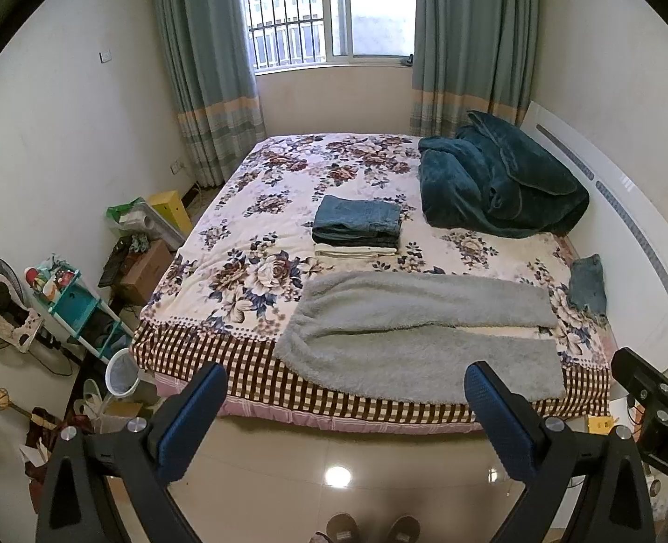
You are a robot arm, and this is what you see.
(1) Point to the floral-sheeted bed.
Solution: x=267, y=260
